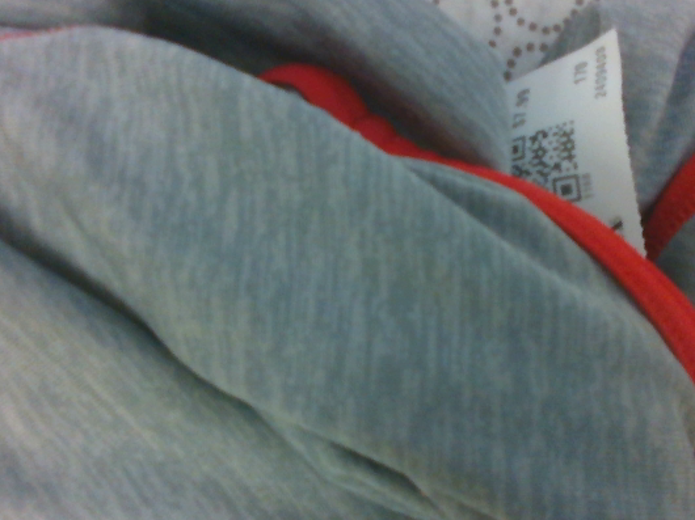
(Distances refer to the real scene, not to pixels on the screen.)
**How far is the point at (669, 76) located from the point at (682, 30)?**
I get 11 millimetres.

**What's the camera depth reading for the point at (669, 79)?**
Depth: 154 millimetres.

**Could you estimate how far the point at (517, 68) is from the camera?**
The point at (517, 68) sits about 167 millimetres away.

**80 millimetres: is the point at (682, 30) farther than that from the camera?**
Yes

**How much distance separates the camera from the point at (694, 88)?**
Around 156 millimetres.

**Distance from the point at (669, 79) to the point at (694, 88)?**
Looks like 7 millimetres.

